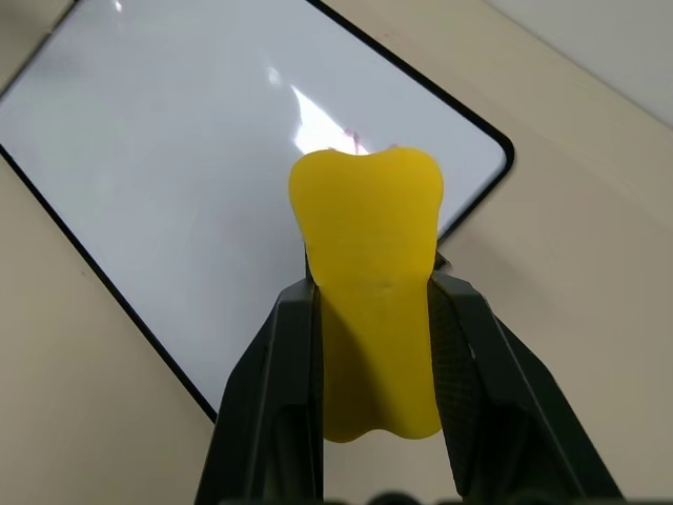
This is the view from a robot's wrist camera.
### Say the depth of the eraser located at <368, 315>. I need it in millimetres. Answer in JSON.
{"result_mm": 94}

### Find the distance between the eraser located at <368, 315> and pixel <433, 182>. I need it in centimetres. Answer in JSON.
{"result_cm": 3.4}

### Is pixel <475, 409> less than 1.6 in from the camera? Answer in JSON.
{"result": false}

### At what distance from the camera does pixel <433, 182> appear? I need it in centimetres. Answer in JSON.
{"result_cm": 9.7}

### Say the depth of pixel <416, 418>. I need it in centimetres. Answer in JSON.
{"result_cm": 9.0}

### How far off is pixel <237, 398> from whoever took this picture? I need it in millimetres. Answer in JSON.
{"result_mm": 64}

